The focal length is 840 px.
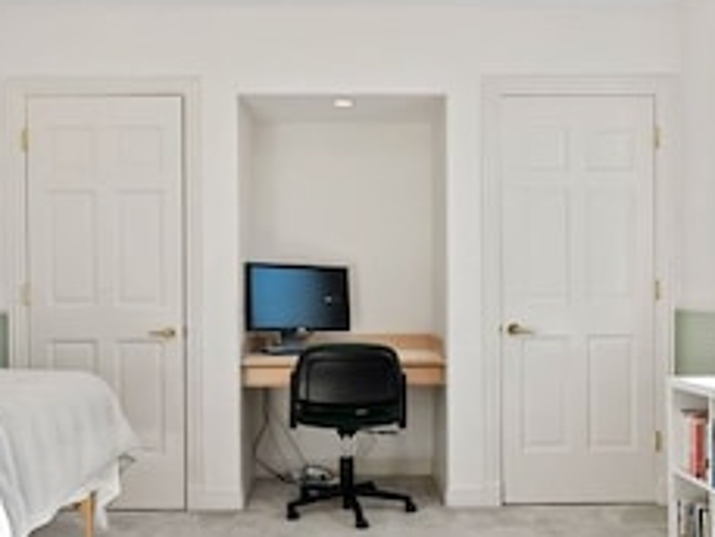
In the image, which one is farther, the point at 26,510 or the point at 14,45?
the point at 14,45

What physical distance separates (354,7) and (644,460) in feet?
8.77

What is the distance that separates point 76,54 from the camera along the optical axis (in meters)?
4.19

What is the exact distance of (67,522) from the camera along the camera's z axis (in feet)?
12.7

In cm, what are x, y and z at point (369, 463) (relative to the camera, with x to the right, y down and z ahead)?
(7, 114, 483)

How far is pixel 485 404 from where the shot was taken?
13.7ft

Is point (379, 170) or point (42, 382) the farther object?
point (379, 170)

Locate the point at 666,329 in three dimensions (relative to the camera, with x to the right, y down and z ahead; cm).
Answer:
(154, 31, 419)

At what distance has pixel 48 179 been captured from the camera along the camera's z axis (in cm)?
417

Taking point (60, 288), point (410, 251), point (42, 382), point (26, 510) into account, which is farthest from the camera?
point (410, 251)

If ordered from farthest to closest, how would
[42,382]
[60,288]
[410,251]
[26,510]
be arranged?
1. [410,251]
2. [60,288]
3. [42,382]
4. [26,510]

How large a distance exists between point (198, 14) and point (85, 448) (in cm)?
236

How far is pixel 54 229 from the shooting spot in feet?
13.7

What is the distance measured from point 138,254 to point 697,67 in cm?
285

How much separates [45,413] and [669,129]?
3242 mm

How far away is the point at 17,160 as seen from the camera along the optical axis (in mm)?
4153

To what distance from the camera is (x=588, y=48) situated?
4.25 metres

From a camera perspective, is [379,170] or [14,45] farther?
[379,170]

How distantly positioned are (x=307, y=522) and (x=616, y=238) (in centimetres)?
206

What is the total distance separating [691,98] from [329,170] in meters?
1.96

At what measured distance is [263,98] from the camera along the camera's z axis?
14.1 feet

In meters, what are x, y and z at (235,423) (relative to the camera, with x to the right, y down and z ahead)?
(-0.61, 0.77, 4.14)

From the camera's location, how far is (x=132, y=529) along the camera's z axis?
3.79 meters
